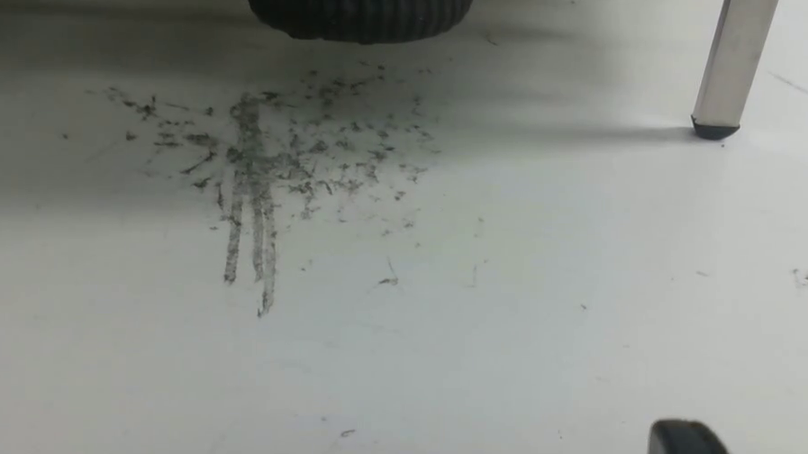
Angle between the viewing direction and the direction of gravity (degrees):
50 degrees
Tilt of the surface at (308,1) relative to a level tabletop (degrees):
74 degrees
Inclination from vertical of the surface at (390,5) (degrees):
13 degrees
